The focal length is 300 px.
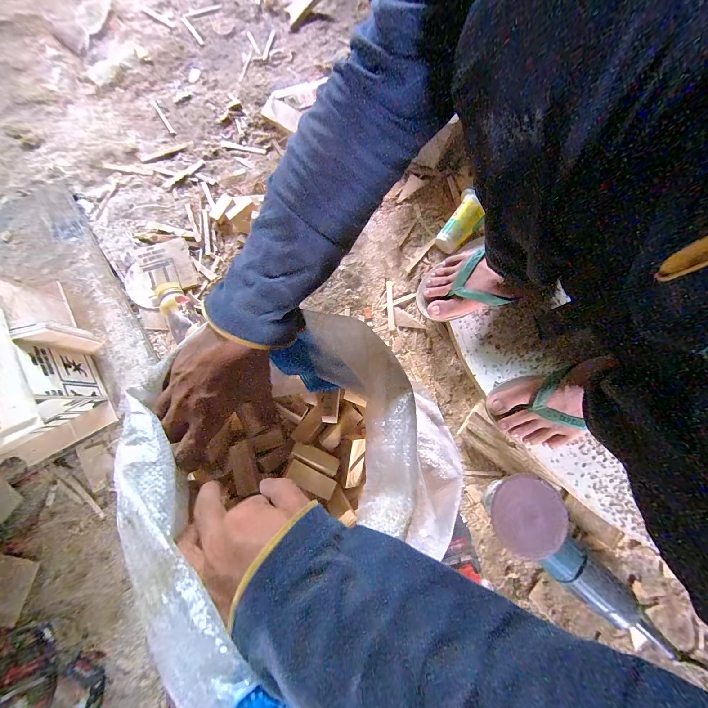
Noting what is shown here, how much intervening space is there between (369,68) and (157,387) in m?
0.316

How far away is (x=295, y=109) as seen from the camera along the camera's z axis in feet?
1.961

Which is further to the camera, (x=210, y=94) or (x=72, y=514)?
(x=210, y=94)

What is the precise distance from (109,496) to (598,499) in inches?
29.89

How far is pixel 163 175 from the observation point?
59.2cm

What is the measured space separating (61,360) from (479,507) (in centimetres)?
67.8

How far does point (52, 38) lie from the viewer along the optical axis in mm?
650

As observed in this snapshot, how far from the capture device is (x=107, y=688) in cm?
41.4

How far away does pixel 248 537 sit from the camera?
0.618 feet

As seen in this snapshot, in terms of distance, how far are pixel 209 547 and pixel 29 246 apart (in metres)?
0.669

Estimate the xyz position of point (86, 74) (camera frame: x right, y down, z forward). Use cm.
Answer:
(-58.0, -60.6, 64.6)

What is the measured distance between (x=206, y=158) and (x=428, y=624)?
777 millimetres

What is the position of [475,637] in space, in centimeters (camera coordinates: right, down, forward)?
(7.1, 16.5, 17.4)

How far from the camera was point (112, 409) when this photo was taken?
19.02 inches

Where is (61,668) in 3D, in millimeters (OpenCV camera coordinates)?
(-418, 448, 425)

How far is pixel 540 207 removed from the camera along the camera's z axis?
1.033 ft

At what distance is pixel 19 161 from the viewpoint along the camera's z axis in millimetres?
579

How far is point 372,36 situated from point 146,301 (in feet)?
1.681

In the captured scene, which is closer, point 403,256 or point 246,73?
point 403,256

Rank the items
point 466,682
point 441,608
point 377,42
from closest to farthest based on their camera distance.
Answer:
point 466,682
point 441,608
point 377,42

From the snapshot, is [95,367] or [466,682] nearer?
[466,682]

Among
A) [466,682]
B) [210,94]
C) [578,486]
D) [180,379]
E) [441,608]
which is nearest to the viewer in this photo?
[466,682]

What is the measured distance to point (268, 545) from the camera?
183mm
